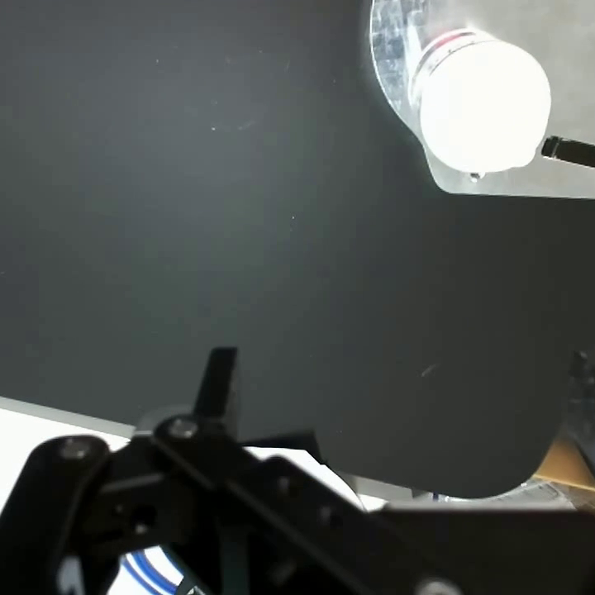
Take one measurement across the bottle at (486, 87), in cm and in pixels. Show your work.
Real size ~ 5.7 cm
Edges: (452, 168), (506, 42)
Apparent size = sqrt((506 - 452)**2 + (168 - 42)**2) = 137 px
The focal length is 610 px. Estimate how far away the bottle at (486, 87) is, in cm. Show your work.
Distance from the camera = focal length * real size / apparent size = 610 * 5.7 / 137 = 25.4 cm
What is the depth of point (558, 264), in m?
0.392
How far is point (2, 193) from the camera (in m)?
0.411
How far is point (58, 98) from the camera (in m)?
0.377
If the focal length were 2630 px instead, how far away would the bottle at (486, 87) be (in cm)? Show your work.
Distance from the camera = focal length * real size / apparent size = 2630 * 5.7 / 137 = 109.4 cm
